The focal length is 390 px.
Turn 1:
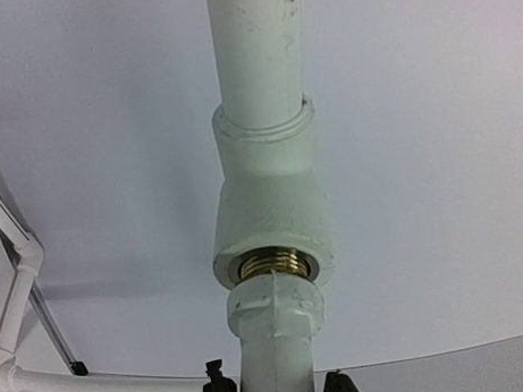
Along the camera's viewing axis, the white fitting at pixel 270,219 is 11 cm out.
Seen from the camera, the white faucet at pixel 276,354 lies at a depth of 9 cm.
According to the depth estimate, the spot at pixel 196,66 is 42 cm from the camera.
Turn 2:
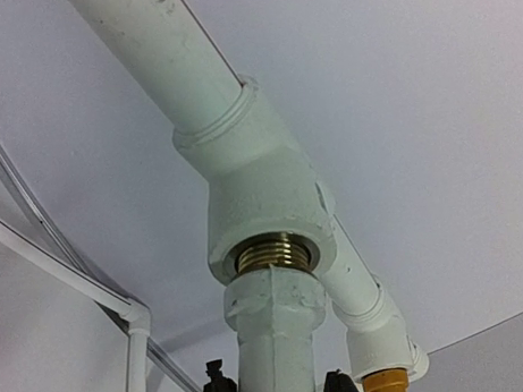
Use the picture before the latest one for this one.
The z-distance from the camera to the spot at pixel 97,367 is 64 cm.
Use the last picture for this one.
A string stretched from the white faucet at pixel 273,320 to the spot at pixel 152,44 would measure 8 cm.
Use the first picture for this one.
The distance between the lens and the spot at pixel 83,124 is 44 cm.
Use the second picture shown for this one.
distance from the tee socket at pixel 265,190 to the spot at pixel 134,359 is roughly 50 cm
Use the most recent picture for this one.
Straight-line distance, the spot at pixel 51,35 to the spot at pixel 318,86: 33 cm.
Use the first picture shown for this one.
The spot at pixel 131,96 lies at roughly 43 cm from the camera.
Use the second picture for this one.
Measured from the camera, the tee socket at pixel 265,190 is 11 cm away.
